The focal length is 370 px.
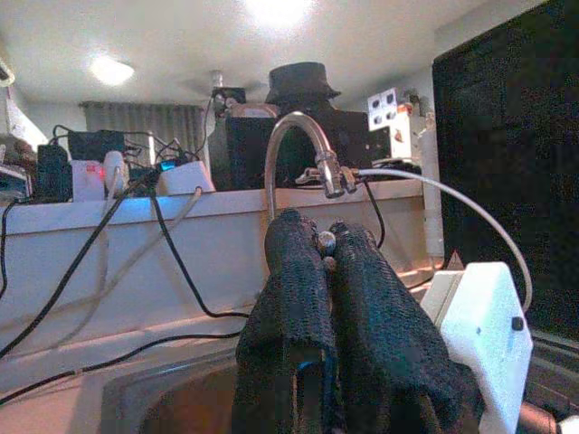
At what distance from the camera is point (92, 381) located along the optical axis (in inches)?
18.81

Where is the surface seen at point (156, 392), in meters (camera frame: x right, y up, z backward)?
(-0.166, -0.212, -0.448)

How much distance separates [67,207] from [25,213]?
1.82 inches

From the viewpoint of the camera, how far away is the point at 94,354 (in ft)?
1.680

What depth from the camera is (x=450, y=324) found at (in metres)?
0.123

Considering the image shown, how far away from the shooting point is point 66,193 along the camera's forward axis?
539 millimetres

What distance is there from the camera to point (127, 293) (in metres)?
0.531

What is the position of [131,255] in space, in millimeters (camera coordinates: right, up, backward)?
(-231, -52, -525)

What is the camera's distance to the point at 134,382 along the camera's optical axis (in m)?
0.466

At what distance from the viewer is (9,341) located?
460 mm

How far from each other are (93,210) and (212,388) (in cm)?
29.0

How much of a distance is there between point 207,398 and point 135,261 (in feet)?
0.704

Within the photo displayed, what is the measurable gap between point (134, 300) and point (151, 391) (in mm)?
139

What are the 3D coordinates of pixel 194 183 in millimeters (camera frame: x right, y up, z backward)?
(-145, 52, -538)

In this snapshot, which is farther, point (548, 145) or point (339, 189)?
point (548, 145)

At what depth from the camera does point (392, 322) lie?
6.3 cm

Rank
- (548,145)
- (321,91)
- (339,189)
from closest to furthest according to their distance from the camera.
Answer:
(339,189) < (548,145) < (321,91)

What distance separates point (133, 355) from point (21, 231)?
0.228 m

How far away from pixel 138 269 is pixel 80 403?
179mm

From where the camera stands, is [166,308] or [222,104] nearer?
[166,308]

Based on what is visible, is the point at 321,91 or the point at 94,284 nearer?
the point at 94,284

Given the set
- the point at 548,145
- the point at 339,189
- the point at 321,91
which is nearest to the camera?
the point at 339,189

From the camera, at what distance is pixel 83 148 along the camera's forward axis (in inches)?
21.51
